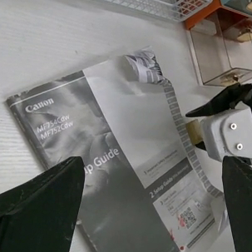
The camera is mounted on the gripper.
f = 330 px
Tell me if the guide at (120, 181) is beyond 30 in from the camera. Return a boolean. false
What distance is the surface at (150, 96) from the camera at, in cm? 39.9 cm
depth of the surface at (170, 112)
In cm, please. 41.0 cm
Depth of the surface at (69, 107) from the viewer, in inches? 13.8 in
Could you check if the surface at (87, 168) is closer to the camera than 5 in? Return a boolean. false
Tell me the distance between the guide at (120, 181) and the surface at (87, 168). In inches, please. 1.6 in
